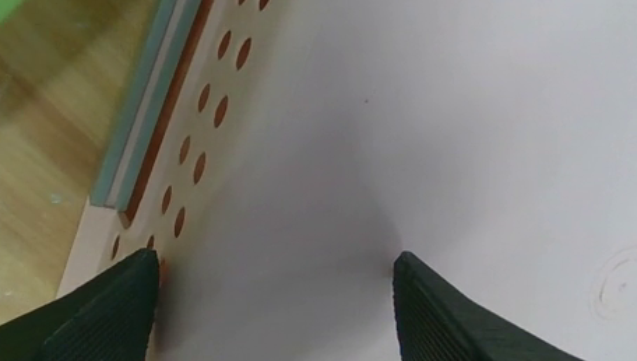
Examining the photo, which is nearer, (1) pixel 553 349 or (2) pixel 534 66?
(1) pixel 553 349

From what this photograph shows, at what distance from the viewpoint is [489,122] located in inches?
5.64

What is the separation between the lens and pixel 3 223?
0.191 metres

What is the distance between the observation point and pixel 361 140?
5.16 inches

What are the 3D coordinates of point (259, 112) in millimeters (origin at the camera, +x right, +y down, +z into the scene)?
(-12, -14, 121)

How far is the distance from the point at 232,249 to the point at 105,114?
9.1 cm

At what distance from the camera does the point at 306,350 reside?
0.460 ft

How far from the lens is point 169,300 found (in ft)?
0.428

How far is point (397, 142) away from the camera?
134mm

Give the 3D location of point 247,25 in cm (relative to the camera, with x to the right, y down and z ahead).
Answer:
(-1.6, -3.5, 13.6)

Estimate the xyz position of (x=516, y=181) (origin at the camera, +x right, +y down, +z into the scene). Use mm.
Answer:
(49, 0, 151)

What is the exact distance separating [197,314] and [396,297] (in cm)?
4.5

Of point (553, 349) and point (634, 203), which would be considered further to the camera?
point (634, 203)

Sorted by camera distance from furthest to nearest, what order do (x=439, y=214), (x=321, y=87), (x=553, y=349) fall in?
(x=439, y=214), (x=321, y=87), (x=553, y=349)

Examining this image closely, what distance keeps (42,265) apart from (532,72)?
0.539 feet

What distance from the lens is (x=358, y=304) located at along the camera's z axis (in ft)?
0.467

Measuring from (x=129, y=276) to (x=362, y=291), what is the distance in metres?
0.054

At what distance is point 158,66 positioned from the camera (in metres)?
0.192

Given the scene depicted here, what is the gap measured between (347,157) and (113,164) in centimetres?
10.0

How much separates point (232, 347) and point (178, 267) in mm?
22

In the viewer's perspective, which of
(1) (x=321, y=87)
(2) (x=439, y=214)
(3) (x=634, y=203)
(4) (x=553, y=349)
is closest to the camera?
(4) (x=553, y=349)

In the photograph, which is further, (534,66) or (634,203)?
(634,203)

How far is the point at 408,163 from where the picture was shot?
0.450 feet
